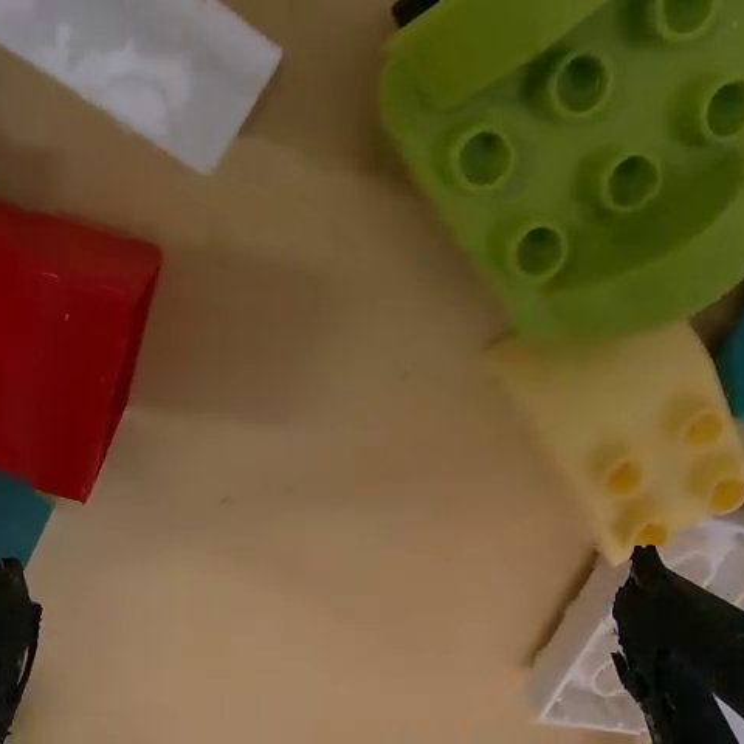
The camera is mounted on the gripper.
If a marble started at the pale yellow block located at (639, 427) and rolled straight toward the right edge of the photo, would it cross the photo's centre line?
1. no
2. yes

1. no

Viewing this photo upside down, on which side of the red block located at (44, 343) does the pale yellow block located at (639, 427) appear: left or right?
1. left
2. right

1. left

